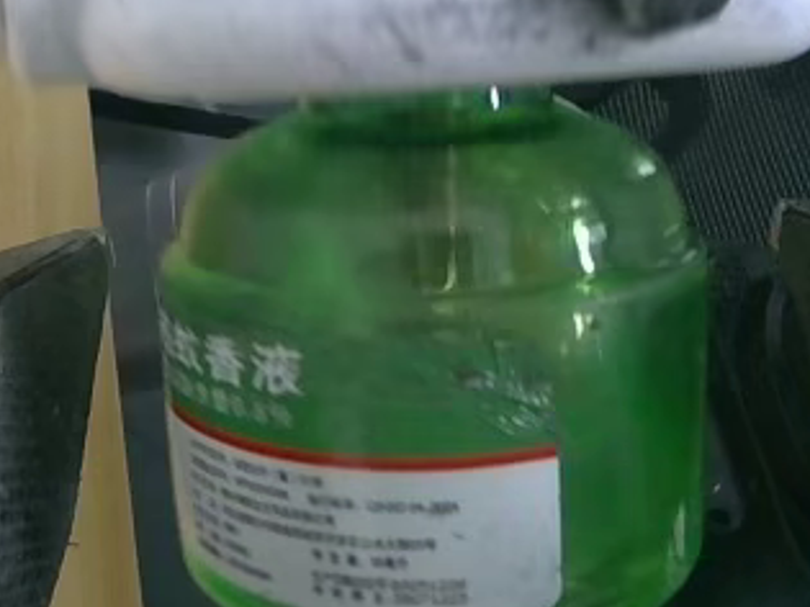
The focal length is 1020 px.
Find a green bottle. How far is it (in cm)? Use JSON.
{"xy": [435, 302], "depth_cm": 7.1}
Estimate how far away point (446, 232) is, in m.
0.07
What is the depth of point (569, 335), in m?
0.07
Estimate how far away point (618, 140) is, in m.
0.07
